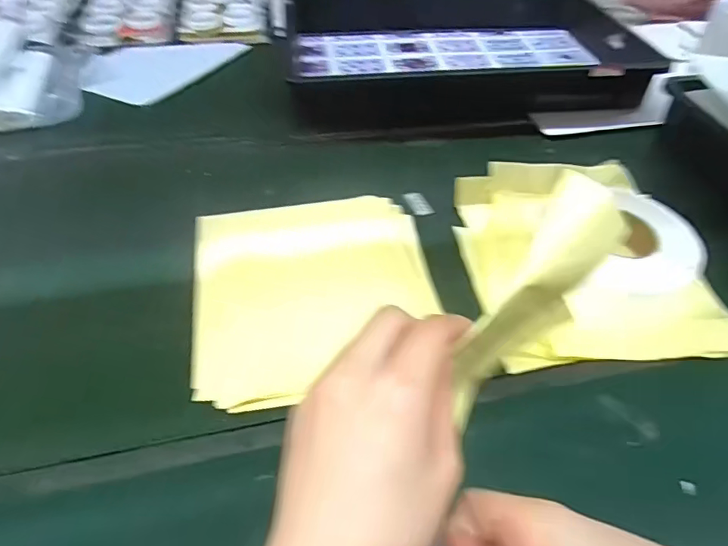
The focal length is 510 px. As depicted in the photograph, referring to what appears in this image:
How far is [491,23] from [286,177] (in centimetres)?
60.2

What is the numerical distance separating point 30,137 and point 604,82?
833 millimetres

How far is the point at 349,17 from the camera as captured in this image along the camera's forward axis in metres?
0.950

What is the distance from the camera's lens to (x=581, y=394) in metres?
0.414

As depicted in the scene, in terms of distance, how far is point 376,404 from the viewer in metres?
0.185

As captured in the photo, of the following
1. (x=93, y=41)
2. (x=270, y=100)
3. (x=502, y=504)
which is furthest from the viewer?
(x=93, y=41)

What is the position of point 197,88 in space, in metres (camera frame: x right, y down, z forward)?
(-0.253, -0.284, 0.811)

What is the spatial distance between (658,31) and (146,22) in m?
1.891

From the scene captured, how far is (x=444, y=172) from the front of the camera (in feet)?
2.124

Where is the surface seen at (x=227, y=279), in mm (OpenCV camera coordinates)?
(-129, 6, 506)

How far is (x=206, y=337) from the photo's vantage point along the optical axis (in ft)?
1.547

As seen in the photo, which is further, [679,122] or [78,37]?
[78,37]

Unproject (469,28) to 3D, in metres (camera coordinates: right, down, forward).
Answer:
(0.203, -0.470, 0.956)

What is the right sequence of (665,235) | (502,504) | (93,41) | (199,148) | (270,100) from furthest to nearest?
(93,41), (270,100), (199,148), (665,235), (502,504)

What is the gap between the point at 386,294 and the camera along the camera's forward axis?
20.05 inches

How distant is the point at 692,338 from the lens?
17.80 inches

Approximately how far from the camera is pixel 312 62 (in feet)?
2.782

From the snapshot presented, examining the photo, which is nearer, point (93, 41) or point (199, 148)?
point (199, 148)

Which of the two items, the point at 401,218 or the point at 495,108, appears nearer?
the point at 401,218

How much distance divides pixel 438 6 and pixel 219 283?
0.750 meters

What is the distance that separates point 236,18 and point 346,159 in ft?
5.968

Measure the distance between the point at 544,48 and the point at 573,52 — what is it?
0.171ft

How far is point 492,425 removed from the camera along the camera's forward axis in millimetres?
423
